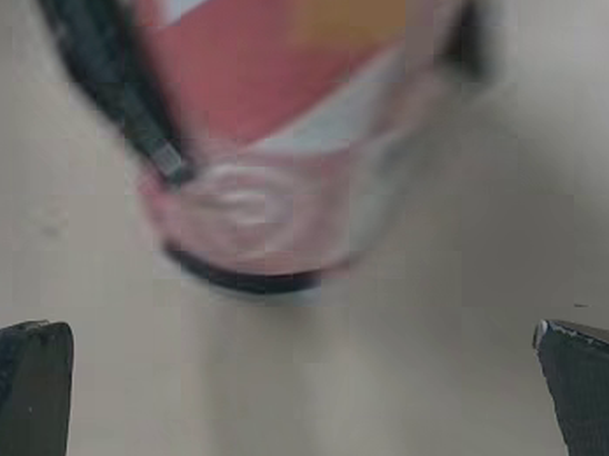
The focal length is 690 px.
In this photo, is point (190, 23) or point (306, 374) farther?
point (306, 374)

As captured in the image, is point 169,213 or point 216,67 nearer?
point 216,67

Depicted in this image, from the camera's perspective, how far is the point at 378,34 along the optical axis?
0.113m

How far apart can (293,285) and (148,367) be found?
39 millimetres

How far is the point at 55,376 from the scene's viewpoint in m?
0.087

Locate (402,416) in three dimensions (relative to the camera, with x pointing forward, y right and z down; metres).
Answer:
(0.145, 0.020, 0.040)

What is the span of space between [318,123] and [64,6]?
55 mm

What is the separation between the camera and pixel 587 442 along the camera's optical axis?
0.091m

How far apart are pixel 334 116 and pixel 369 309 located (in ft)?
0.179

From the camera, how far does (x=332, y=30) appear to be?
110mm

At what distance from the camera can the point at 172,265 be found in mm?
164

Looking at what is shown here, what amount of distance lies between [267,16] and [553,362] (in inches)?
2.58

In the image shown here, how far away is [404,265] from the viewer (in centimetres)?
17.0

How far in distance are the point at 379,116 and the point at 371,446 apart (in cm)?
6.6

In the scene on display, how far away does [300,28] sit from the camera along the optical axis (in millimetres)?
109

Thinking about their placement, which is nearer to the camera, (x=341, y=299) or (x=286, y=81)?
(x=286, y=81)

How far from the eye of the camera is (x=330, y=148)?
0.428ft

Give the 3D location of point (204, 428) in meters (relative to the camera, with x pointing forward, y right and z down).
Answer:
(0.139, -0.021, 0.041)

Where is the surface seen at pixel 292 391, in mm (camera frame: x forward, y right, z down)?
(147, -3, 35)

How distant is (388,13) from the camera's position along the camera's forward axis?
0.111 metres
